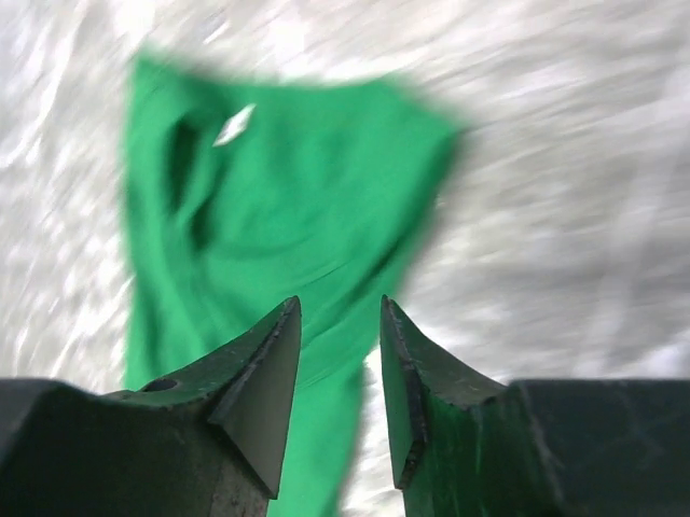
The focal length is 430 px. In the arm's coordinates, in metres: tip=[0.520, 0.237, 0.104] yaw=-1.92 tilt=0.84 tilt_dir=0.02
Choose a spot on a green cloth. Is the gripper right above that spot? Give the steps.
Green cloth: pixel (309, 207)
Spot straight below the gripper: (405, 275)
Offset right in the image ≈ -0.053 m
Offset up in the image ≈ 0.036 m
Image right, in the arm's axes = (cos(yaw), sin(yaw)) = (cos(-1.92), sin(-1.92)) = (-0.342, -0.940)
Image up, in the arm's axes = (-sin(yaw), cos(yaw)) = (0.940, -0.342)
Move = offset right × image right + offset up × image up = -0.053 × (-0.342, -0.940) + 0.036 × (0.940, -0.342) = (0.052, 0.038) m
Target = tip + move = (0.520, 0.237) + (0.052, 0.038) = (0.572, 0.275) m
Distance to move = √(0.052² + 0.038²) = 0.064 m
Lined up (within 0.02 m)? 0.064 ≥ 0.02, so no
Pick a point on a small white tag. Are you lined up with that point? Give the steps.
Small white tag: pixel (235, 124)
Spot straight below the gripper: (405, 275)
Offset right in the image ≈ -0.098 m
Offset up in the image ≈ 0.085 m
Image right, in the arm's axes = (cos(yaw), sin(yaw)) = (cos(-1.92), sin(-1.92)) = (-0.342, -0.940)
Image up, in the arm's axes = (-sin(yaw), cos(yaw)) = (0.940, -0.342)
Move = offset right × image right + offset up × image up = -0.098 × (-0.342, -0.940) + 0.085 × (0.940, -0.342) = (0.113, 0.063) m
Target = tip + move = (0.520, 0.237) + (0.113, 0.063) = (0.633, 0.300) m
Distance to move = √(0.113² + 0.063²) = 0.129 m
Lined up (within 0.02 m)? 0.129 ≥ 0.02, so no
